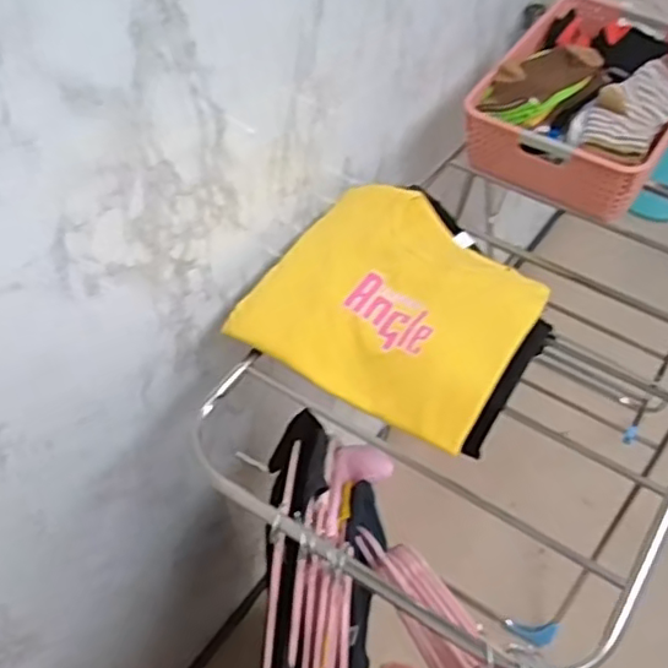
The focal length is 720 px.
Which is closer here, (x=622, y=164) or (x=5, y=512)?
(x=5, y=512)

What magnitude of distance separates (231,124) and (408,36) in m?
0.333

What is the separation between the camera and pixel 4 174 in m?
0.544

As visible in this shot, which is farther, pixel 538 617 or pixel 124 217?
pixel 538 617

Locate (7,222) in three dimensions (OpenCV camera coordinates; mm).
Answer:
(-246, -84, 563)

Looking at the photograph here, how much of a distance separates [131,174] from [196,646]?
964mm

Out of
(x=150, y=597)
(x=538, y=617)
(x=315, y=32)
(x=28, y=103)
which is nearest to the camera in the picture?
(x=28, y=103)

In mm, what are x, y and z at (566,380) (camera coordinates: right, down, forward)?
(390, 78, 1190)

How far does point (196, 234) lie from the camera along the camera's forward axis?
2.526ft

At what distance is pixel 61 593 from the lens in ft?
2.802

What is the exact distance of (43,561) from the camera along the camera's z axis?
0.798 metres

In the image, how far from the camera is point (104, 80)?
0.583 m

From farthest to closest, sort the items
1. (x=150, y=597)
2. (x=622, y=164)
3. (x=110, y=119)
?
(x=150, y=597) → (x=622, y=164) → (x=110, y=119)

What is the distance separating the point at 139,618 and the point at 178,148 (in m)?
0.721

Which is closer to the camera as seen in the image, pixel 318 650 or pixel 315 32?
pixel 318 650

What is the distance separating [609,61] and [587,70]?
6.1 cm

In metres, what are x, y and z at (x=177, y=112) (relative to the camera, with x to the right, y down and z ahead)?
(-0.140, -0.198, 0.665)

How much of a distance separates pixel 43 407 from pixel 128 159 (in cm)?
24.3

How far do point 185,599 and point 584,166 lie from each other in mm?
903

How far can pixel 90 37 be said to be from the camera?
55.7 cm

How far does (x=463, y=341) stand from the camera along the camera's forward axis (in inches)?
30.28

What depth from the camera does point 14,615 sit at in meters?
0.787

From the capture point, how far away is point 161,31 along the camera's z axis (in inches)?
24.00
